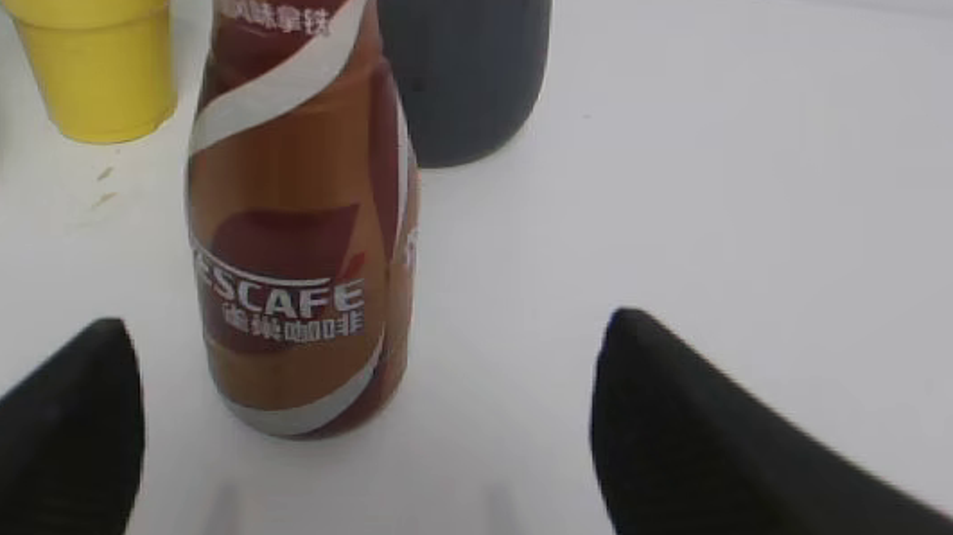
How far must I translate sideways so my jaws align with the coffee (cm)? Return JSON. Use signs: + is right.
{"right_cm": -1.4}
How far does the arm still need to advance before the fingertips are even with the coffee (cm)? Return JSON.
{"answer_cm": 6.1}
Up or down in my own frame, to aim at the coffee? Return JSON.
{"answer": "up"}
